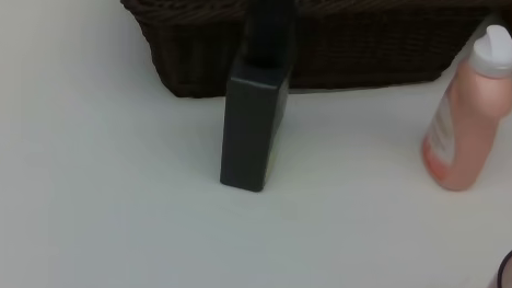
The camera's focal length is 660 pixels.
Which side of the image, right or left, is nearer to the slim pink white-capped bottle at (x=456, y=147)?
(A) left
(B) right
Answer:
B
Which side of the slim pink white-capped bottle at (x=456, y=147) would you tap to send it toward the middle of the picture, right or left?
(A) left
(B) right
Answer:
B
